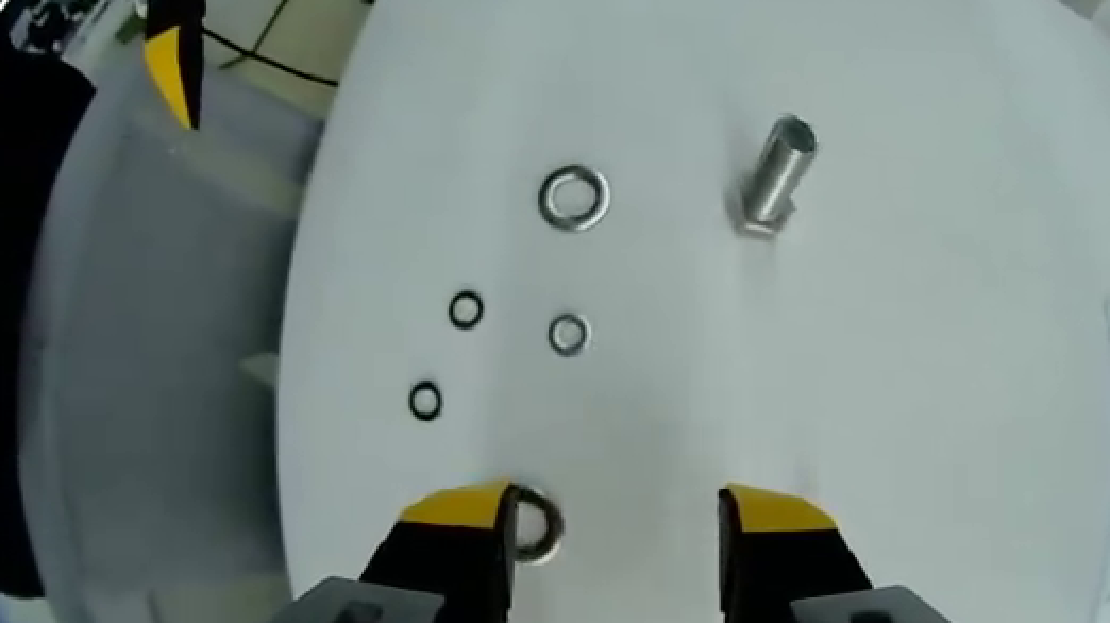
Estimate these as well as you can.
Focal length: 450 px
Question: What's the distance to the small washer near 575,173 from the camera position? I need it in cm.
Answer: 22.0

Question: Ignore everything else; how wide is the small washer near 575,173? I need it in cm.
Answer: 3.5

